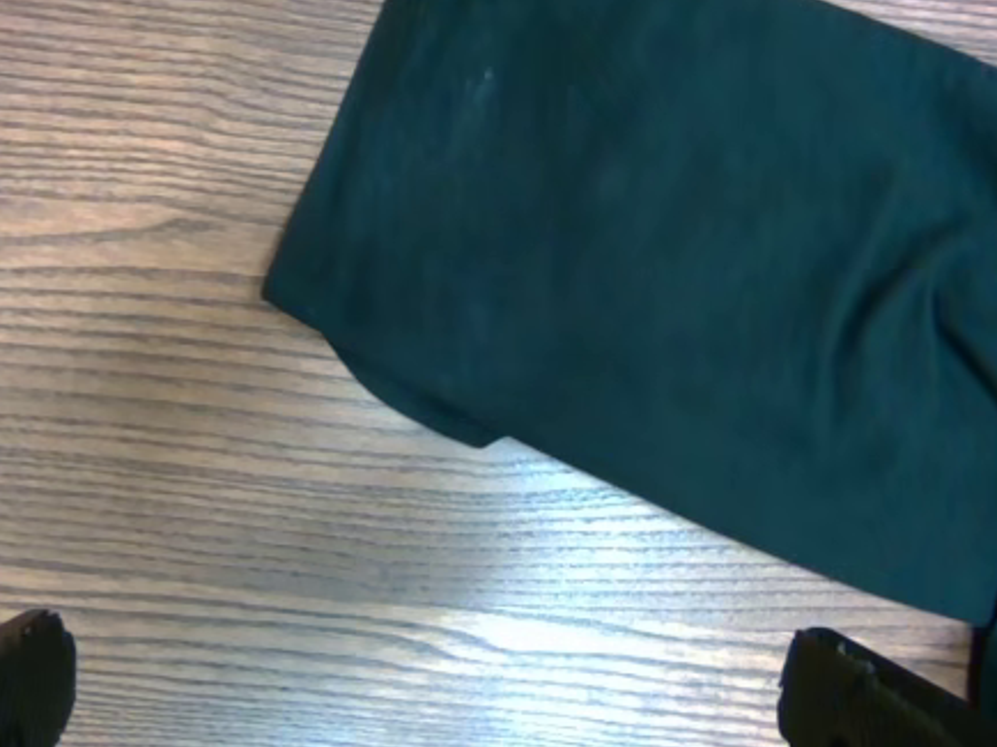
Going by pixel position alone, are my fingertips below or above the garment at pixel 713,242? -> Below
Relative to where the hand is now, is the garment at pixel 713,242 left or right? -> Right
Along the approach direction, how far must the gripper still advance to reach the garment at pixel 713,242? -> 0.177 meters
